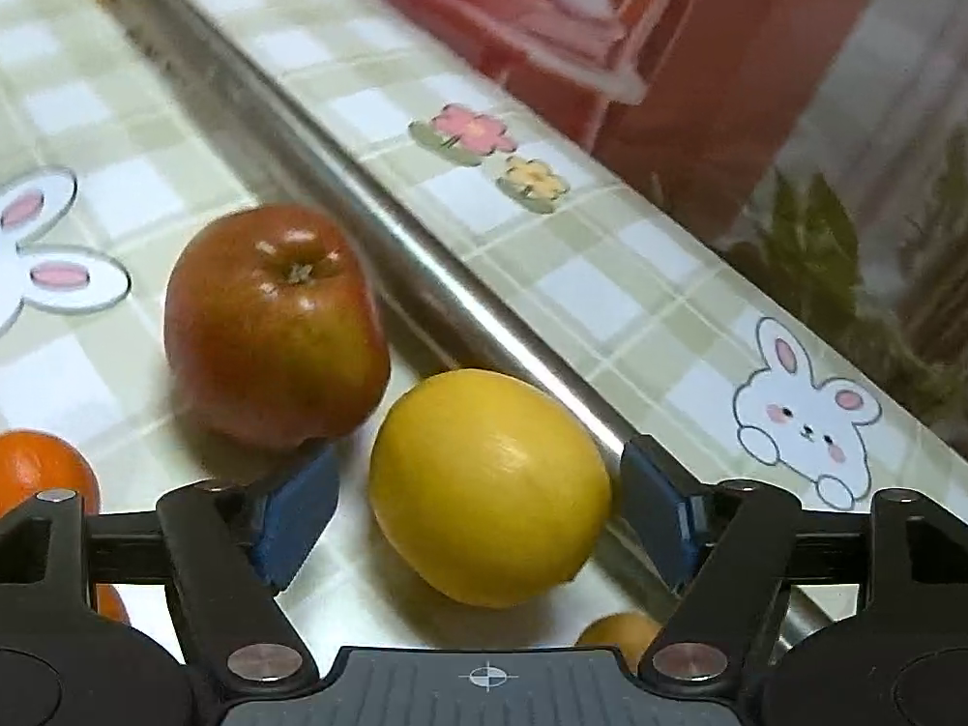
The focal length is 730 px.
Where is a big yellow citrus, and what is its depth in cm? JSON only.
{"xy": [488, 484], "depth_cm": 15.5}
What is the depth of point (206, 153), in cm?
26.7
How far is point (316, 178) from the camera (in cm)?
24.3
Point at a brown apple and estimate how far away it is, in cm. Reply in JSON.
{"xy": [273, 336], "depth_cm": 16.0}
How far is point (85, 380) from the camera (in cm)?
18.5
